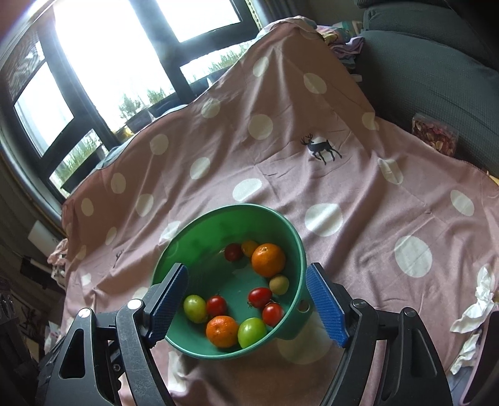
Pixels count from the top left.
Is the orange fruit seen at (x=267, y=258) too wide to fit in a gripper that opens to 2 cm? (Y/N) Y
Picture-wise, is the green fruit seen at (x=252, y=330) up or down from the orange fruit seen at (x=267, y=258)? down
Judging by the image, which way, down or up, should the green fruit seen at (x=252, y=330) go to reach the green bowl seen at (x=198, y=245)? up
